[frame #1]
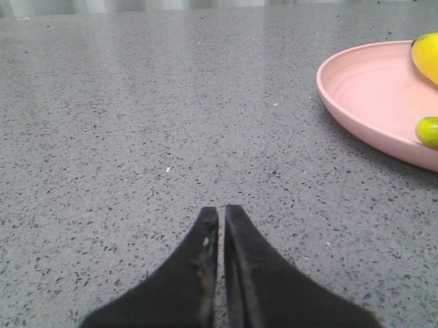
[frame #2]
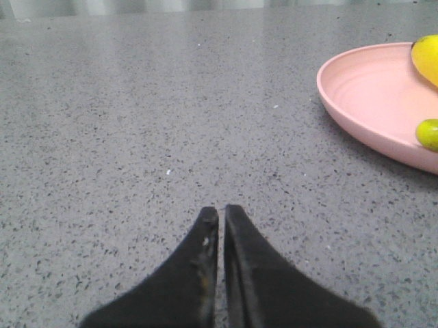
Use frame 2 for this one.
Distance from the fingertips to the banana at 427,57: 27.1 centimetres.
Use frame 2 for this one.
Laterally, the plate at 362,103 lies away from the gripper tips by 12.2 centimetres to the right.
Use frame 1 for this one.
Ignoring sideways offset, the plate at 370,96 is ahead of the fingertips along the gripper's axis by 18.7 centimetres.
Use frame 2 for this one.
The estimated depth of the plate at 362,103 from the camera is 28.3 centimetres.
